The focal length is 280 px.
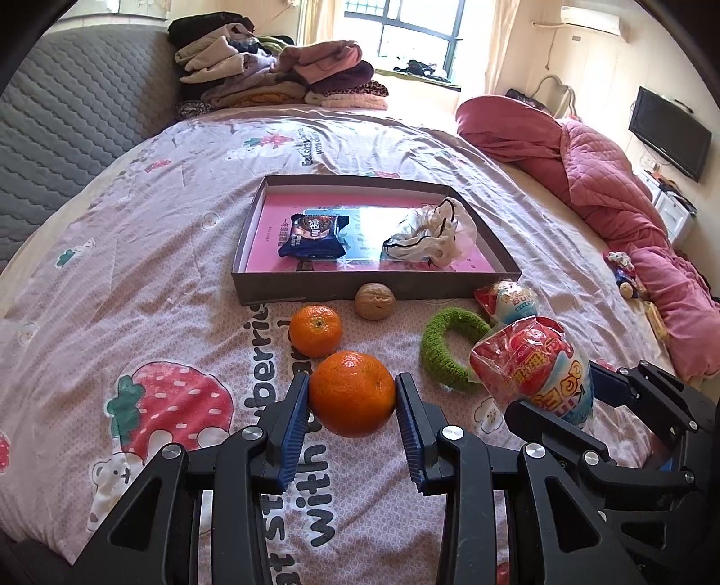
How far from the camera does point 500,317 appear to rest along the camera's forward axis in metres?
0.230

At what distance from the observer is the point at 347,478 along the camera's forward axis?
15.8 cm

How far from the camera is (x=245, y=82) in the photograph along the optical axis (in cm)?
84.0

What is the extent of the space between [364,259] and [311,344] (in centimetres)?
13.1

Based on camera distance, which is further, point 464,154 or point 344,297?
point 464,154

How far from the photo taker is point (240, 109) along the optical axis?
86.9cm

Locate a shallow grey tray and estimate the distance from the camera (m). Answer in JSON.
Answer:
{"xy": [342, 284], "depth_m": 0.243}

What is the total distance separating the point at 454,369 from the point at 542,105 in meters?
3.589

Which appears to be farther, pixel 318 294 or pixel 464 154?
pixel 464 154

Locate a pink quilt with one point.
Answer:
(608,180)

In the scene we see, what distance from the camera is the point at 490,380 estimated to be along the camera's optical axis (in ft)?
0.401

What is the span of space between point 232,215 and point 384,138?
0.488m

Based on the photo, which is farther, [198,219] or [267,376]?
[198,219]

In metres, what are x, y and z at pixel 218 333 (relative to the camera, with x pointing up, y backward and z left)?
(-0.021, -0.211, 0.115)

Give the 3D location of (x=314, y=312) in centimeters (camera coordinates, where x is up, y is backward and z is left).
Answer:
(-0.3, -20.7, 3.1)

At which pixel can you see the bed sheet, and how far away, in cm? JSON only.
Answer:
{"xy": [180, 225], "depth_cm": 30.1}

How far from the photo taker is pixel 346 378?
104 mm

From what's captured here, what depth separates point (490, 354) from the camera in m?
0.126

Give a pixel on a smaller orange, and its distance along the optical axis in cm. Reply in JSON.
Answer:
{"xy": [315, 330], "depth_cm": 19.9}

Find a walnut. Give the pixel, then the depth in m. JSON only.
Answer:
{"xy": [375, 300], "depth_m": 0.229}

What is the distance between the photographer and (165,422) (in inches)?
5.93

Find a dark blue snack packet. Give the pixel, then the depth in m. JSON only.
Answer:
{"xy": [315, 235], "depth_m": 0.276}

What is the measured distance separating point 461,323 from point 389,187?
0.887 ft
